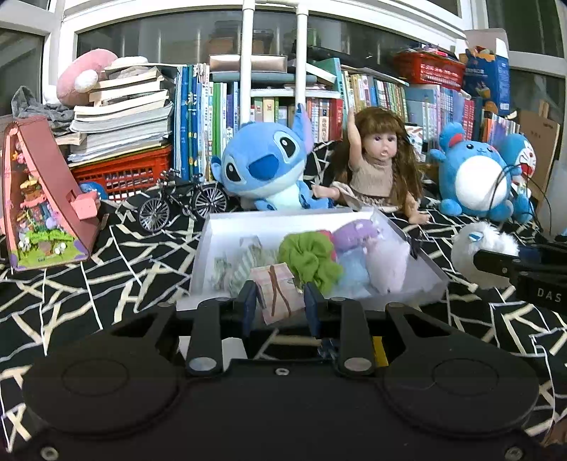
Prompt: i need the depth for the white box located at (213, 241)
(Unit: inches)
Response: ~15.9 in.

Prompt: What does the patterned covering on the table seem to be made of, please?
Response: Fabric

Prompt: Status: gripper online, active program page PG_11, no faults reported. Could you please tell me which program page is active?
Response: PG_11

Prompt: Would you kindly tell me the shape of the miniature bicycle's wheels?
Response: Round

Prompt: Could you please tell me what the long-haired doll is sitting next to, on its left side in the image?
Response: The doll is sitting next to a blue plush toy with large ears.

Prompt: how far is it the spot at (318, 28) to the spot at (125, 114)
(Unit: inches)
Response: ~25.5 in.

